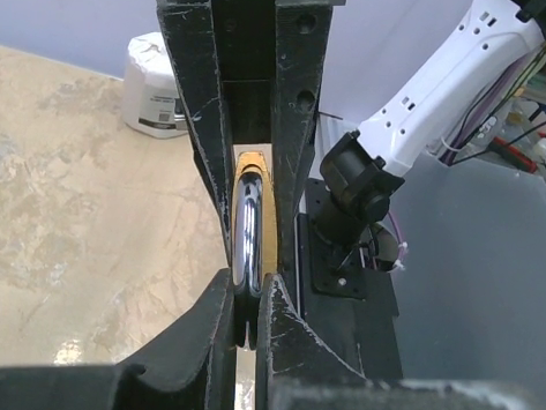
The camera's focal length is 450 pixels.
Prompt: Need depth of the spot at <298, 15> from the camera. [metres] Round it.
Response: The spot at <298, 15> sits about 0.17 metres away.

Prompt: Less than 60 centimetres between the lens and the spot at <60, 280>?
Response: Yes.

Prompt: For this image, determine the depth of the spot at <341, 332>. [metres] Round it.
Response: Close to 0.51 metres.

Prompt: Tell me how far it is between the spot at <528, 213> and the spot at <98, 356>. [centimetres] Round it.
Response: Approximately 75 centimetres.

